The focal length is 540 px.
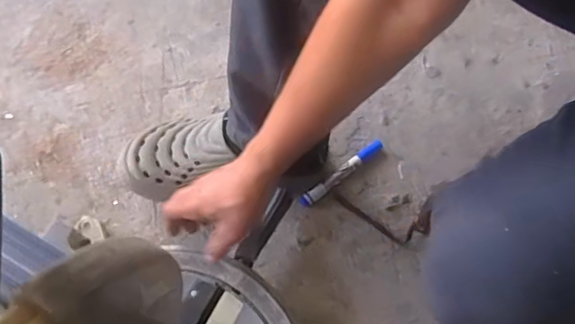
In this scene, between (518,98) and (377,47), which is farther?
(518,98)

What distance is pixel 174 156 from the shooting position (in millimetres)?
702

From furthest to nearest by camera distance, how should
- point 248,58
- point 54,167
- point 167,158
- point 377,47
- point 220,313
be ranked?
point 54,167
point 167,158
point 220,313
point 248,58
point 377,47

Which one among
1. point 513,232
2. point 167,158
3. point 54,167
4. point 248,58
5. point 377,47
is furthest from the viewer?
point 54,167

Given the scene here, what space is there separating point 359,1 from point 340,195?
0.39 m

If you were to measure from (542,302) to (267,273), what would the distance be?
1.427 ft

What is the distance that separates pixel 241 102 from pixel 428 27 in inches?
10.12

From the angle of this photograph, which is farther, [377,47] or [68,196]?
[68,196]

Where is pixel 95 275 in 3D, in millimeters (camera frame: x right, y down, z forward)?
(-99, 59, 279)

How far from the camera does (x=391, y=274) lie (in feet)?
2.33

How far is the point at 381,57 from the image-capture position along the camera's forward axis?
0.43 metres

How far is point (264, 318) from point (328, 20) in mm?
355

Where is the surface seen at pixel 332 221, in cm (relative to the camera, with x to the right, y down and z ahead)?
(6.2, 8.1, 73.8)

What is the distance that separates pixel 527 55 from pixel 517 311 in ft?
2.03

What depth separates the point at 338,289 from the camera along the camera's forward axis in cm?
70.5

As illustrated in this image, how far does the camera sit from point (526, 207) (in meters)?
0.34

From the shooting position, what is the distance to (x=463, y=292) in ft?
1.08

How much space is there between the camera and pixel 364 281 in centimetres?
70.9

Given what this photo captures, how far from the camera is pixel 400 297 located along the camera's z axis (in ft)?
2.30

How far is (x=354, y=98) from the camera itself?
0.47 meters

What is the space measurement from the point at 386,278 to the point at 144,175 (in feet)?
1.13

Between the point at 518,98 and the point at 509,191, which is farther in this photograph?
the point at 518,98

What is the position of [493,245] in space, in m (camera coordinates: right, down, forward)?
(0.126, 0.051, 0.330)
